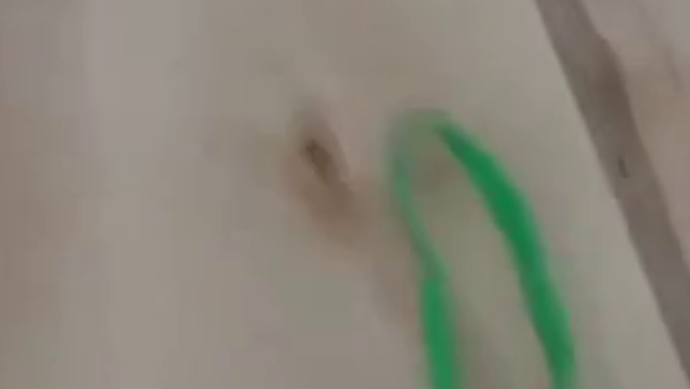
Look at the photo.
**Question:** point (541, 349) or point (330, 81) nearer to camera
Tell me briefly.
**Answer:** Looks like point (541, 349).

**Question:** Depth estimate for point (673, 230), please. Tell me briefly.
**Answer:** Approximately 0.151 meters.

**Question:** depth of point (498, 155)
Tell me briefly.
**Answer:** That's 0.165 meters.

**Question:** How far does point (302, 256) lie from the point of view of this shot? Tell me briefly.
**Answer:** About 0.156 meters from the camera.

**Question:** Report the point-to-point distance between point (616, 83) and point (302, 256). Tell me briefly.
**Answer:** 0.074 meters or so.

